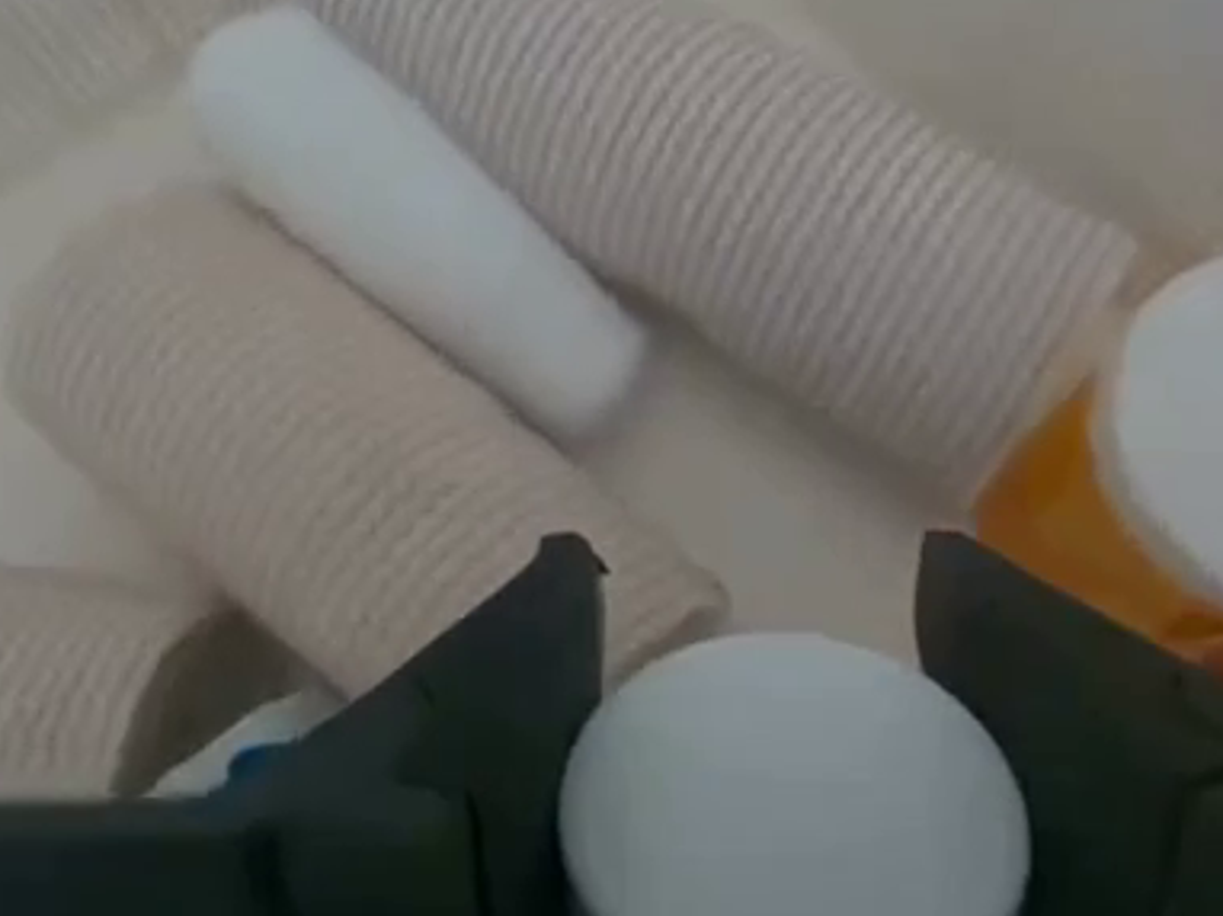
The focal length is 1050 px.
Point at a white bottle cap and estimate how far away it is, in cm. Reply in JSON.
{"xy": [801, 808], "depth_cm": 7.2}
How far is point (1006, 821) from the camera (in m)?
0.07
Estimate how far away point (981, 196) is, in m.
0.15
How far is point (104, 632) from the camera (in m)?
0.14
